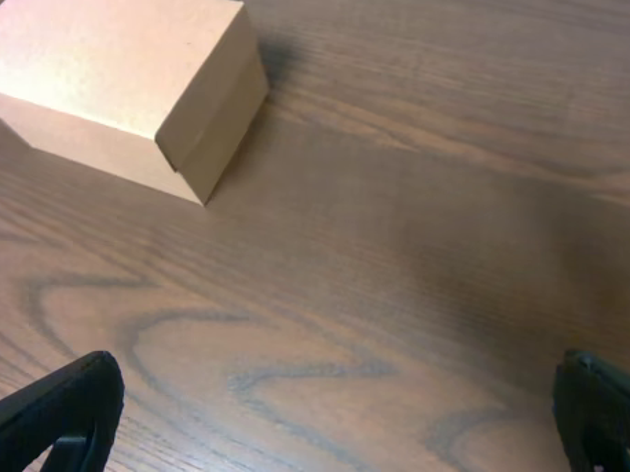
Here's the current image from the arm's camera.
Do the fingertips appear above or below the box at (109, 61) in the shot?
The fingertips appear below the box at (109, 61) in the shot.
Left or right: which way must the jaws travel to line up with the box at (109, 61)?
From the hand's current position, the box at (109, 61) is to the left.
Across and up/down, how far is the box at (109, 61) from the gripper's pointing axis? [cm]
The sideways and vertical offset from the gripper's axis to the box at (109, 61) is 16 centimeters left and 4 centimeters up.
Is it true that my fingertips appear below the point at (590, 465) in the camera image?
No.
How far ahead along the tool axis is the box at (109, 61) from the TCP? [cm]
The along-axis distance from the fingertips to the box at (109, 61) works out to 26 centimeters.
